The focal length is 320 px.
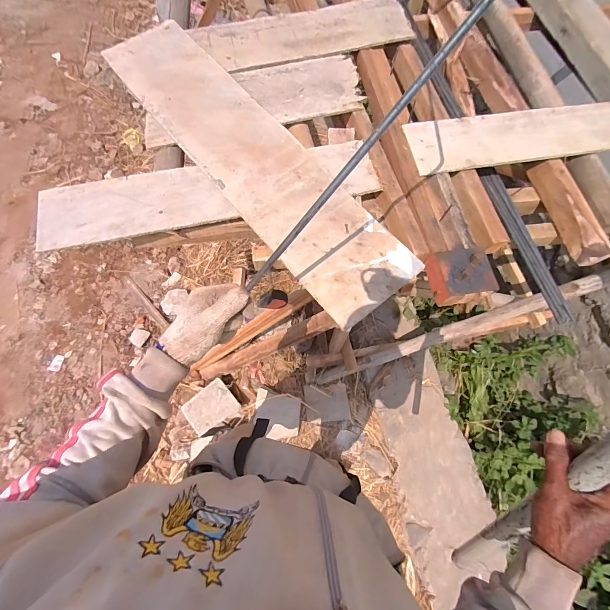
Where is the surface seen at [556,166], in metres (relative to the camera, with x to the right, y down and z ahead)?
(0.561, -0.308, 0.717)

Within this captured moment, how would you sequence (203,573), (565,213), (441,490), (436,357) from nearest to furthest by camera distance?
(203,573) → (565,213) → (441,490) → (436,357)

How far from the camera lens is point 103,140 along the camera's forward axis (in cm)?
203.7

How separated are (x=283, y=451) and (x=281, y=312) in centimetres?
67.2

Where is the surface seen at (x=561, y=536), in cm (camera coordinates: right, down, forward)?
(26.0, 23.5, 32.8)

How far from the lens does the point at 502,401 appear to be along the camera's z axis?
6.168 ft

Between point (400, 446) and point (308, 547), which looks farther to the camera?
point (400, 446)

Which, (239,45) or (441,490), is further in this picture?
(441,490)

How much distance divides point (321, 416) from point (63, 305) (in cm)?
140.8

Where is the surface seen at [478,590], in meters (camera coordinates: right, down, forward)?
(0.194, 0.320, 0.363)

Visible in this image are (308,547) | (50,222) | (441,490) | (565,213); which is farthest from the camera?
(441,490)

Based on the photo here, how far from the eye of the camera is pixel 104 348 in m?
1.597

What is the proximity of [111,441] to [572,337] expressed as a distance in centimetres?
190.8

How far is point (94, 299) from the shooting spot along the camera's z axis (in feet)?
5.468

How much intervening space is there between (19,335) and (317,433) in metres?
1.526

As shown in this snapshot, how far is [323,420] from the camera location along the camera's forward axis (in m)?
1.472

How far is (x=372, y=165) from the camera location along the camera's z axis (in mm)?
693

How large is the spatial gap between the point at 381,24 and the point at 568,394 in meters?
1.782

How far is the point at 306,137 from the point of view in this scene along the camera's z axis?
0.735 m

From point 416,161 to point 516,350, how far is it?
5.258 ft

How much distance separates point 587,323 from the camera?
1.470 metres

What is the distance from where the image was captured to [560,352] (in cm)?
161.4

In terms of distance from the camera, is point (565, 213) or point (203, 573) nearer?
point (203, 573)
